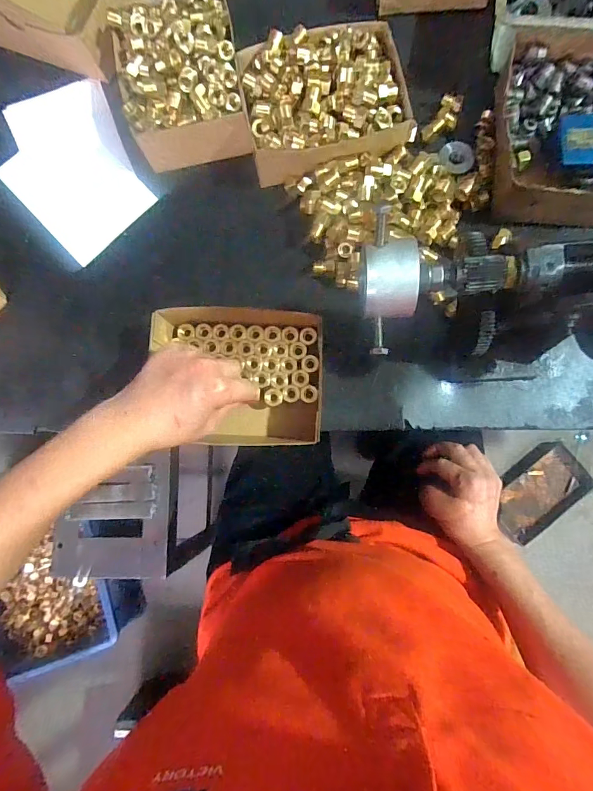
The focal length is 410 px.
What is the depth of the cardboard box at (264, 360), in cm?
39.5
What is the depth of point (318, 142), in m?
0.382
